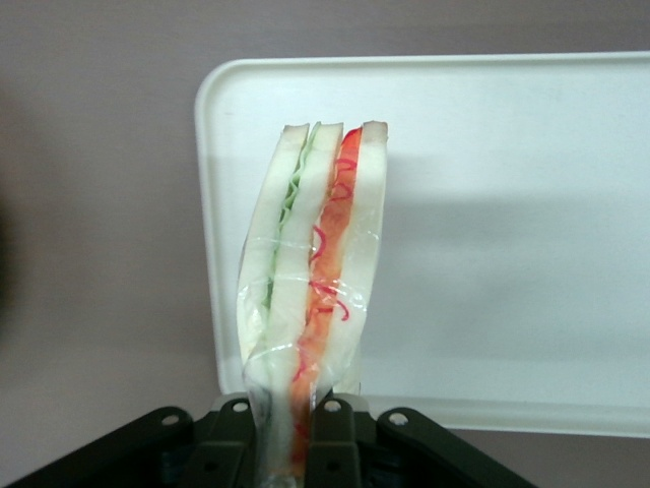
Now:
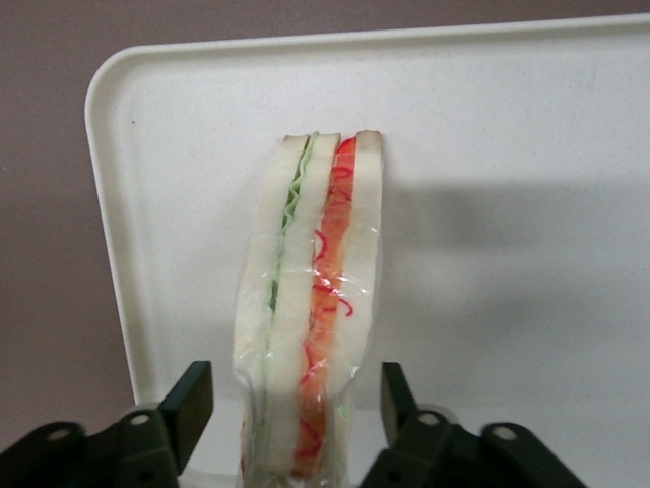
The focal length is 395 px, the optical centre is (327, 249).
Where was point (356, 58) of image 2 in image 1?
[398, 73]
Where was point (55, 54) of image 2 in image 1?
[174, 62]
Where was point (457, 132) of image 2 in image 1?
[467, 127]
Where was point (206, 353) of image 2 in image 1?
hidden
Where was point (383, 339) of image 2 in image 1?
[408, 278]
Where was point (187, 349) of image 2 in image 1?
hidden
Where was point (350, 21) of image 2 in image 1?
[395, 48]
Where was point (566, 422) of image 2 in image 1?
[538, 339]
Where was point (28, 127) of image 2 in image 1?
[146, 116]
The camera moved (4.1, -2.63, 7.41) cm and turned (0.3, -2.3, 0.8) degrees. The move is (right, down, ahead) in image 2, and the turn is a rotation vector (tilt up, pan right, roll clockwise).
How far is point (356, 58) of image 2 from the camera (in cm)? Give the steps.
Match in image 1: (398, 73)
Lens distortion: small
Without the rotation = (398, 73) rotated by (-0.3, 2.3, -0.8) degrees = (412, 73)
Parallax in x = 412 - 356 = 56 px
Pixels from centre = 412 - 327 = 85 px
Depth = (focal length * move right - pixels from centre * move ahead) / parallax = (395 * 4.1 - 85 * 7.41) / 56 = (1619.5 - 629.85) / 56 = 989.65 / 56 = 17.7 cm
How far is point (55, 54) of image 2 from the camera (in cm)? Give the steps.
Match in image 1: (174, 62)
Lens distortion: small
Without the rotation = (174, 62) rotated by (-0.3, 2.3, -0.8) degrees = (190, 69)
Parallax in x = 190 - 55 = 135 px
Pixels from centre = 190 - 327 = -137 px
Depth = (focal length * move right - pixels from centre * move ahead) / parallax = (395 * 4.1 - (-137) * 7.41) / 135 = (1619.5 - (-1015.17)) / 135 = 2634.67 / 135 = 19.5 cm
